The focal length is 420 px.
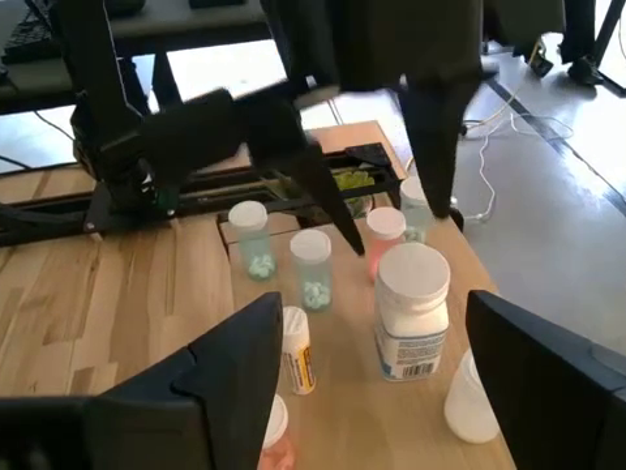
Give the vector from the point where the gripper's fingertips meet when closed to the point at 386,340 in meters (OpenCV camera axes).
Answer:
(0.025, 0.042, 0.134)

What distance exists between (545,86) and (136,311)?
278.6 centimetres

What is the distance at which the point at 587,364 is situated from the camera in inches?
2.52

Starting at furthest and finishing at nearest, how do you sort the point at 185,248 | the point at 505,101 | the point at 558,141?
the point at 505,101, the point at 558,141, the point at 185,248

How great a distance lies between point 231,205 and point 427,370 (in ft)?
1.407

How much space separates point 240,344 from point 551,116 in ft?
8.699

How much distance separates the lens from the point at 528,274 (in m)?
1.518

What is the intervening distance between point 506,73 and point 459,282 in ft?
9.217

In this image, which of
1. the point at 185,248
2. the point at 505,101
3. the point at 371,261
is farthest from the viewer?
the point at 505,101

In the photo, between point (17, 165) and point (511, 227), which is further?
point (511, 227)

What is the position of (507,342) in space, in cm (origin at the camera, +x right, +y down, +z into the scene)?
(3.9, 2.2, 8.2)

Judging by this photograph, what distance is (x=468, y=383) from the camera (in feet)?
0.728

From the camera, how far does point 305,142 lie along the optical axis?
0.203m

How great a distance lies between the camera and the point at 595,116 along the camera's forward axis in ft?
7.352

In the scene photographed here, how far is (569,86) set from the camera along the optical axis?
2.495m

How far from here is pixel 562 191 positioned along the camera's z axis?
183.0 cm

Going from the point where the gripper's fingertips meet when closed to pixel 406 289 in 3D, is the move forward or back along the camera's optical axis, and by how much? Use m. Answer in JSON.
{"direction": "forward", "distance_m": 0.108}

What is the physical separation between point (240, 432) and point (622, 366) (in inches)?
2.53

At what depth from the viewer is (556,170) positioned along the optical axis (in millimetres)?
1939

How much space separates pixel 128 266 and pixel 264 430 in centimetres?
52.1

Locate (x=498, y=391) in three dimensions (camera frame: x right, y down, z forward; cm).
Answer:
(3.9, 3.3, 8.6)

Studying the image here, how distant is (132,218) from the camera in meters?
0.596

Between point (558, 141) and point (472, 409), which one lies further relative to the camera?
point (558, 141)

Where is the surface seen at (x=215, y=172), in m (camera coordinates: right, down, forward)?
(-0.148, -0.095, 0.663)

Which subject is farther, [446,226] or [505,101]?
[505,101]

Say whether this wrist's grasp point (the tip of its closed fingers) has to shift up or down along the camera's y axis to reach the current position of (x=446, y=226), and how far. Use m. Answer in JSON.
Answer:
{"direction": "up", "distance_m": 0.026}

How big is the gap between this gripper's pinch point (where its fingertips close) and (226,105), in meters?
0.137
